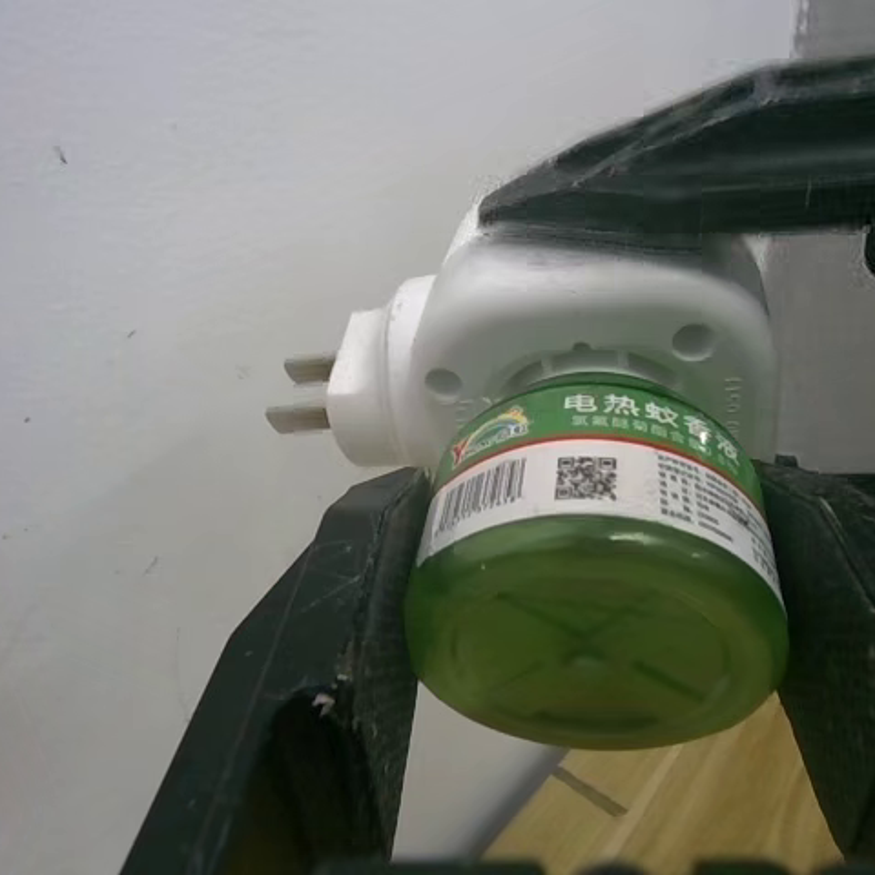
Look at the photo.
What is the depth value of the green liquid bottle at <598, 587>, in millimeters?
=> Roughly 68 millimeters.
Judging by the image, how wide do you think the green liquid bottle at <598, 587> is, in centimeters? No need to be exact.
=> Roughly 4 centimeters.
